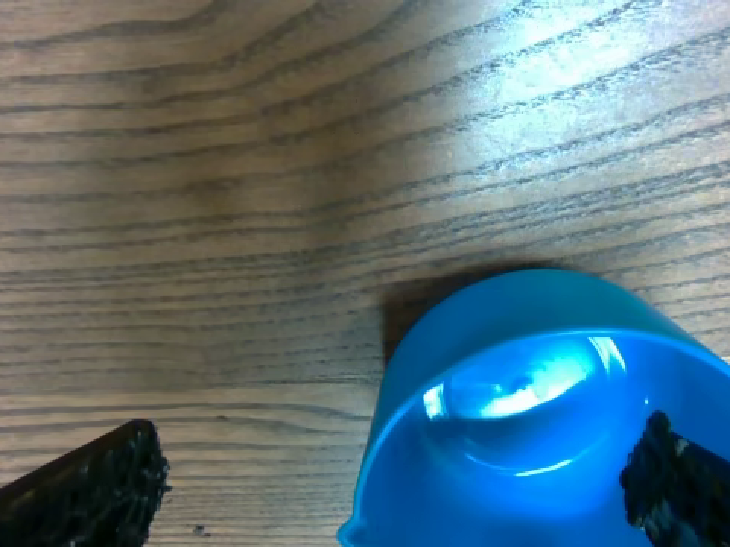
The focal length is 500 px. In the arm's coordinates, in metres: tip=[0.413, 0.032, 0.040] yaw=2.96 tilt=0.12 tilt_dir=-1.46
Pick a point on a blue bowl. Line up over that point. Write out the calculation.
Blue bowl: pixel (536, 369)
Where the gripper would land: (406, 361)
Gap right in the image ≈ 0.036 m
Gap up in the image ≈ -0.007 m
Image right, in the arm's axes = (cos(yaw), sin(yaw)) = (cos(2.96), sin(2.96)) = (-0.984, 0.181)
Image up, in the arm's axes = (-sin(yaw), cos(yaw)) = (-0.181, -0.984)
Move = gap right × image right + gap up × image up = 0.036 × (-0.984, 0.181) + (-0.007) × (-0.181, -0.984) = (-0.034, 0.013) m
Target = tip + move = (0.413, 0.032) + (-0.034, 0.013) = (0.379, 0.045) m
Distance to move = √((-0.034)² + 0.013²) = 0.036 m
Lined up to begin with (within 0.02 m)? 0.036 ≥ 0.02, so no
